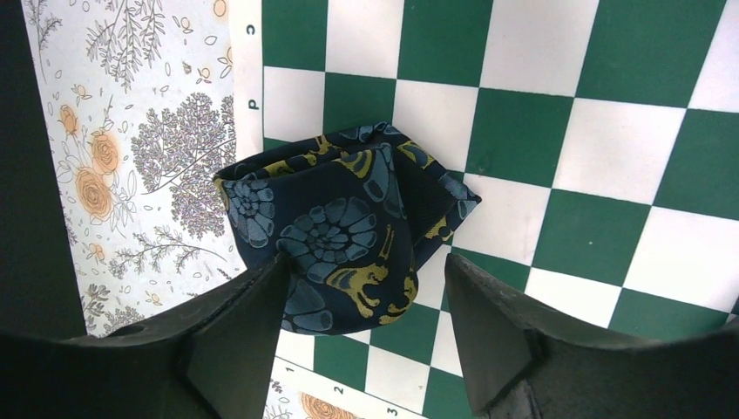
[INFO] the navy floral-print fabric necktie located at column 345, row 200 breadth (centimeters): 10.1
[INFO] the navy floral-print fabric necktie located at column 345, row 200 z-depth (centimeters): 13.9
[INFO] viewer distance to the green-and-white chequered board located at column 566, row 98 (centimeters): 14.7
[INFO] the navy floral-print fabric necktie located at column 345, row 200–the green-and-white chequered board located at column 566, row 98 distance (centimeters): 9.6
